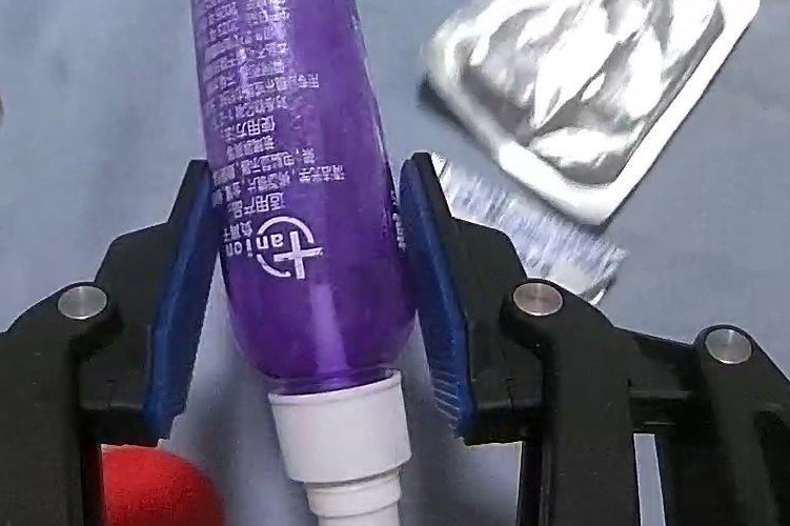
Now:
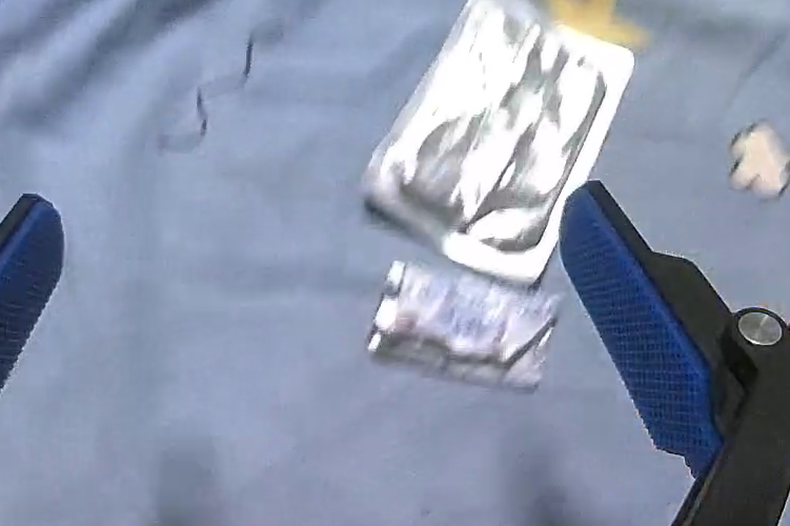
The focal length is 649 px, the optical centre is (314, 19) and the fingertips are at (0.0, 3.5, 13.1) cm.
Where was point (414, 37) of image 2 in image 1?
out of view
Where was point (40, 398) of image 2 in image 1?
out of view
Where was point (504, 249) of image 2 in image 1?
[570, 177]
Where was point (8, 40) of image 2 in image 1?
out of view
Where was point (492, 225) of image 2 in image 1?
[563, 143]
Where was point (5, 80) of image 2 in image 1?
out of view
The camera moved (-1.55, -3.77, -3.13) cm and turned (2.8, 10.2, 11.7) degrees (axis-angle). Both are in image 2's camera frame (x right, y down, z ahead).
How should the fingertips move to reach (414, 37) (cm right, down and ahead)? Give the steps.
Same point in image 1: out of view, so can't triangulate
Depth ≈ 24.0 cm
Right of the camera = (x − centre x) × depth / focal length = (414 − 314) × 24.0 / 649 = 3.7 cm
Down from the camera = (y − centre y) × depth / focal length = (37 − 19) × 24.0 / 649 = 0.7 cm
Offset = (right, down, depth) − fingertips = (3.7, 0.7, 24.0) − (0.0, 3.5, 13.1) = (3.7, -2.8, 10.9) cm
Would the fingertips close on that exact spot? no
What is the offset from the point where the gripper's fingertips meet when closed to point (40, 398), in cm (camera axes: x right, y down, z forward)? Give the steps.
Same point in image 1: out of view, so can't triangulate
Depth ≈ 17.0 cm
Right of the camera ≈ -8.8 cm
Down from the camera ≈ 12.2 cm
Offset = (right, down, depth) − fingertips = (-8.8, 12.2, 17.0) − (0.0, 3.5, 13.1) = (-8.8, 8.7, 3.9) cm
Would the fingertips close on that exact spot? no
